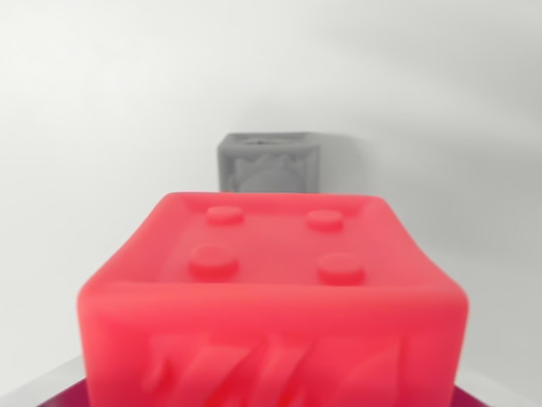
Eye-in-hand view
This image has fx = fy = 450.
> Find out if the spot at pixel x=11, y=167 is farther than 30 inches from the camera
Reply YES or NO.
NO
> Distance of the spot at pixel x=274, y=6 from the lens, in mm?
It's about 266 millimetres away.
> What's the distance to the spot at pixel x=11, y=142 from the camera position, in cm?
It's roughly 29.1 centimetres from the lens.
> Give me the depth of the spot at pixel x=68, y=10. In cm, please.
Close to 26.9 centimetres.
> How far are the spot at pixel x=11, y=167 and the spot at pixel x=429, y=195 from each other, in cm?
Looks like 27.4 centimetres.
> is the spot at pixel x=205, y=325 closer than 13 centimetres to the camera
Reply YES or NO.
YES
